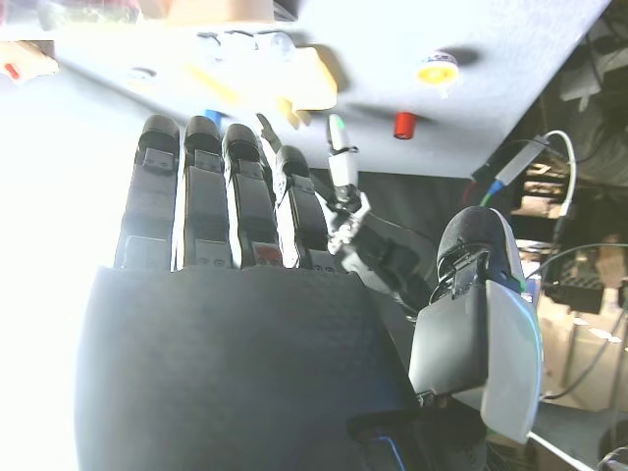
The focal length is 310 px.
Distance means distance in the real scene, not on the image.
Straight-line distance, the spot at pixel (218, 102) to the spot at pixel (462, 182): 64.7 cm.
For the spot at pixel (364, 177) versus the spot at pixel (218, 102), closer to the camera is the spot at pixel (218, 102).
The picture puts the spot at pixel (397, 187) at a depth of 85.1 cm.
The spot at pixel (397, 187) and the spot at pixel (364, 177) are 9.5 cm apart.
